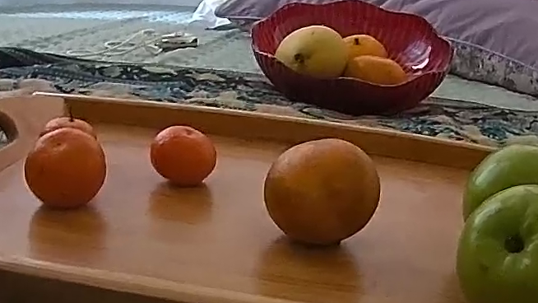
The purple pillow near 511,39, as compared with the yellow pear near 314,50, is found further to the right in the image.
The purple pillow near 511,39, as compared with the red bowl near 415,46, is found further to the right in the image.
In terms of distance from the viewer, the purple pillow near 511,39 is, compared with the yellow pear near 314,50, farther.
